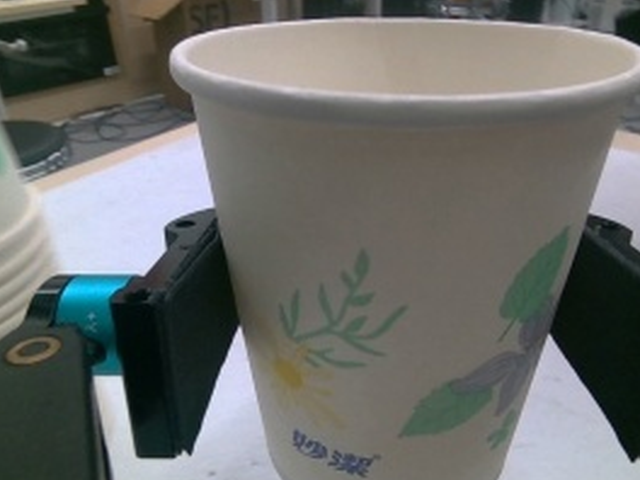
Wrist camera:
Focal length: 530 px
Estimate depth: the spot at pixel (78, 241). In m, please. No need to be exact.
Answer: Approx. 0.35 meters
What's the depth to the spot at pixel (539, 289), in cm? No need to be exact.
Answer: Approx. 7 centimeters
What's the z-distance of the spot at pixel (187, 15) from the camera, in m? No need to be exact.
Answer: Approx. 2.38 meters
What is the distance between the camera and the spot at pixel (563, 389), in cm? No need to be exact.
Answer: Approx. 23 centimeters
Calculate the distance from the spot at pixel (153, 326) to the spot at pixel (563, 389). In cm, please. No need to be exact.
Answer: Approx. 22 centimeters
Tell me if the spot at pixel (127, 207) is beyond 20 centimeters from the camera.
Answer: Yes
